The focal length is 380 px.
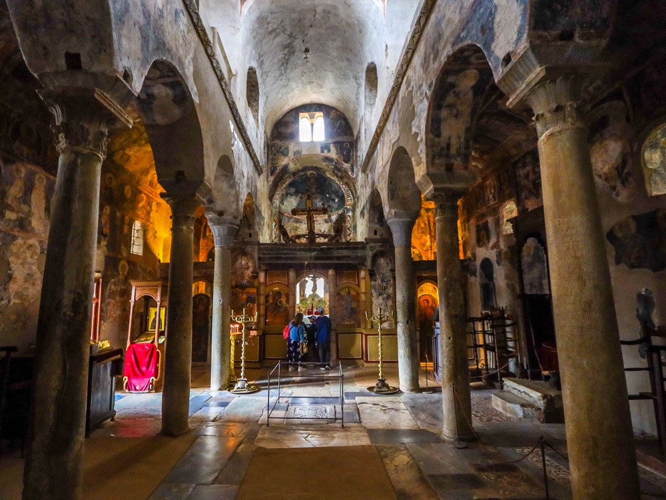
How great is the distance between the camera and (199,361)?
13547 millimetres

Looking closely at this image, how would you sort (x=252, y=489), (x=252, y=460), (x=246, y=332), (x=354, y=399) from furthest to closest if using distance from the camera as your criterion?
(x=246, y=332) → (x=354, y=399) → (x=252, y=460) → (x=252, y=489)

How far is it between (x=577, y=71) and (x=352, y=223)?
50.9 ft

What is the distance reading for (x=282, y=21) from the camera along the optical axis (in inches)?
501

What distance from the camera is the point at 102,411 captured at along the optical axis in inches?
264

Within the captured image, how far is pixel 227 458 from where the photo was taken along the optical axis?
5.01 m

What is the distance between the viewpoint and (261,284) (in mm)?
13619

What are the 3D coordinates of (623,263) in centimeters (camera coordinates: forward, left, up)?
(610, -470, -22)

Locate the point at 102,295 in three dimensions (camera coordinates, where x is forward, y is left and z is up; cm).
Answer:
(1055, 636, -126)

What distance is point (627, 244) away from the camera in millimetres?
6009

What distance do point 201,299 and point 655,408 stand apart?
12850mm

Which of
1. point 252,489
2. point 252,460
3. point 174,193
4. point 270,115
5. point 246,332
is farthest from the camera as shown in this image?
point 270,115

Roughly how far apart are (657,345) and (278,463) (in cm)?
543

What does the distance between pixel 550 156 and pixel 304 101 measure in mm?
17138

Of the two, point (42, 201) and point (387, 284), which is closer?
point (42, 201)

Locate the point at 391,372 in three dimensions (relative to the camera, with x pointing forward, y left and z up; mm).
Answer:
(11646, -1811, -3751)

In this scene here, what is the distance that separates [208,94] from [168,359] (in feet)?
16.0

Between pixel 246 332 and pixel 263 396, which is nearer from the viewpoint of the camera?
pixel 263 396

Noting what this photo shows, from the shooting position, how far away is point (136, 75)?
4288 millimetres

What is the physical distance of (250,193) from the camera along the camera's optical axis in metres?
13.2

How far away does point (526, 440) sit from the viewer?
553 cm

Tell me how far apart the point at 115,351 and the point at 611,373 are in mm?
7669

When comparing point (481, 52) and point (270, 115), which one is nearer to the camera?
point (481, 52)
